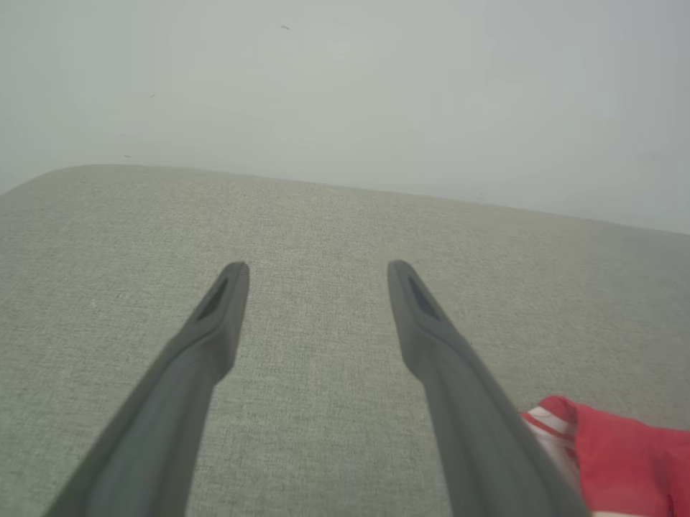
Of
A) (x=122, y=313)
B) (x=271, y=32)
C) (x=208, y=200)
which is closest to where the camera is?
(x=122, y=313)

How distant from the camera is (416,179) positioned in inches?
24.72

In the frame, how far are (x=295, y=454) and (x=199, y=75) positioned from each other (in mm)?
557

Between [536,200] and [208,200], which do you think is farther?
[536,200]

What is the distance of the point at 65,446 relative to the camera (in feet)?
0.549

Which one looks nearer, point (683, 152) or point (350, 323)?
point (350, 323)

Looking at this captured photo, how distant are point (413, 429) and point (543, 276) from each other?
8.47 inches

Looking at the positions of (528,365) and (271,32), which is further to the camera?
(271,32)

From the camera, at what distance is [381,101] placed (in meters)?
0.551

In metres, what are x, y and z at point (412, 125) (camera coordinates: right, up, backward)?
(0.109, 0.219, -0.573)

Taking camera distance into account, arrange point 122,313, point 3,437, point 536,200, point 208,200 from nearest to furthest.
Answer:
point 3,437, point 122,313, point 208,200, point 536,200

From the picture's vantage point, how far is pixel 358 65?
1.707 feet

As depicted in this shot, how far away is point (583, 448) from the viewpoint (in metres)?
0.176

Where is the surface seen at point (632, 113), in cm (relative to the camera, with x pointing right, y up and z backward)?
(47.1, 23.7, -56.8)

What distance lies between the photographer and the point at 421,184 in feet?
2.077

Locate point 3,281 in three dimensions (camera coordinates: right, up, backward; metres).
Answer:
(-0.255, -0.017, -0.246)

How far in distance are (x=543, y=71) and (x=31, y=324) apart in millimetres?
680

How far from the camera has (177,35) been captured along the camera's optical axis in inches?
19.48

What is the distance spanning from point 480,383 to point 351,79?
552 millimetres

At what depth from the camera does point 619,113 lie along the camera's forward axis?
1.866 ft

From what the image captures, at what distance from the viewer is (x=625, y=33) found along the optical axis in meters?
0.501

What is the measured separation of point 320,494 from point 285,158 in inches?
20.82

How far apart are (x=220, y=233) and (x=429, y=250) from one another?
0.200 metres
